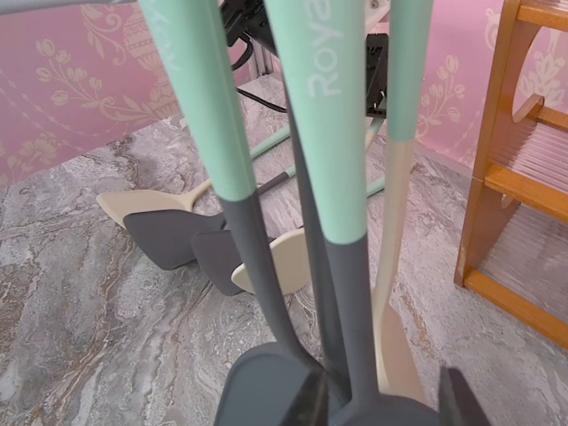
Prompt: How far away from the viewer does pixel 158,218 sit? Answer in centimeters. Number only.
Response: 52.4

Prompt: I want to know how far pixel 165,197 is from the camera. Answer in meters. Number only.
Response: 0.583

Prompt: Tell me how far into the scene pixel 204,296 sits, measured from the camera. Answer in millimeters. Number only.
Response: 480

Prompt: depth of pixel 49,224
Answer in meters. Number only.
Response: 0.605

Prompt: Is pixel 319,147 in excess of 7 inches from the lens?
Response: no

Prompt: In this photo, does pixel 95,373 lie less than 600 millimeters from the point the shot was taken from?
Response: yes

